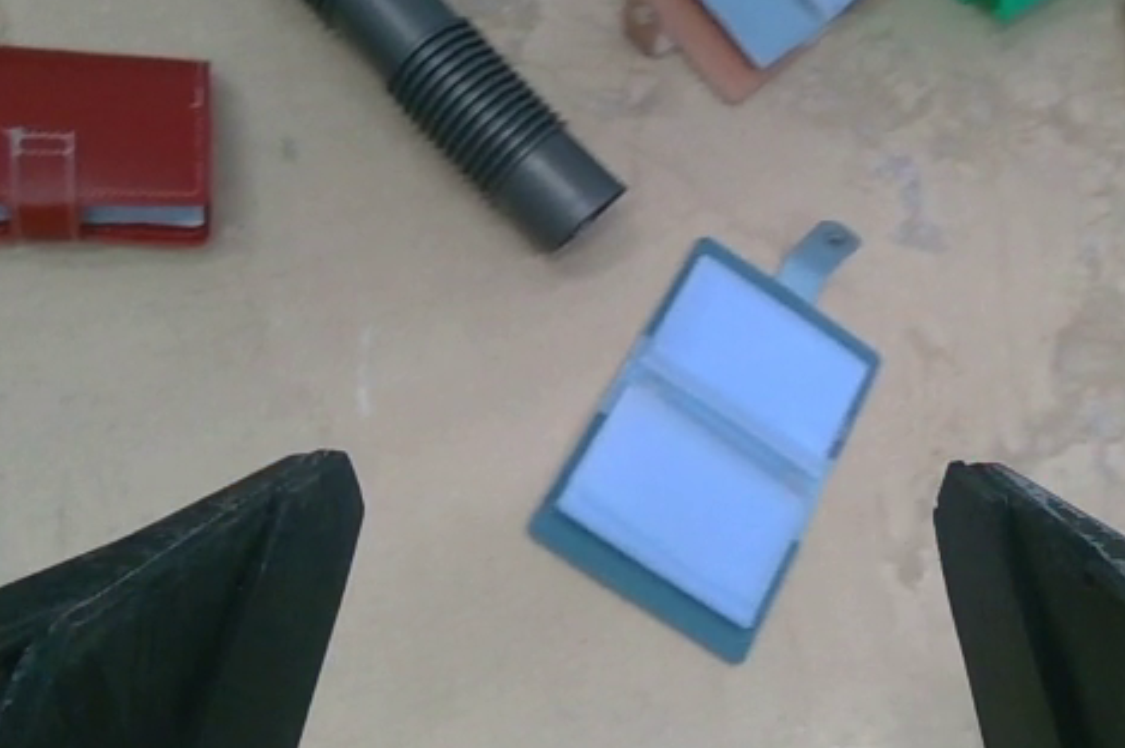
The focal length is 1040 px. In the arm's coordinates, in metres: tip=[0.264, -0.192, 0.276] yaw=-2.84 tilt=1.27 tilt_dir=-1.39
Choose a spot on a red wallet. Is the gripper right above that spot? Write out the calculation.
Red wallet: at (29, 145)
Where the gripper would land: (408, 641)
Gap right in the image ≈ -0.150 m
Gap up in the image ≈ 0.151 m
Image right, in the arm's axes = (cos(yaw), sin(yaw)) = (cos(-2.84), sin(-2.84)) = (-0.955, -0.297)
Image up, in the arm's axes = (-sin(yaw), cos(yaw)) = (0.297, -0.955)
Move = gap right * image right + gap up * image up = -0.150 * (-0.955, -0.297) + 0.151 * (0.297, -0.955) = (0.188, -0.100) m
New position = tip + move = (0.264, -0.192) + (0.188, -0.100) = (0.452, -0.292) m
Distance to move = sqrt(0.188^2 + (-0.100)^2) = 0.213 m
Lined up (within 0.02 m)? 0.213 >= 0.02, so no
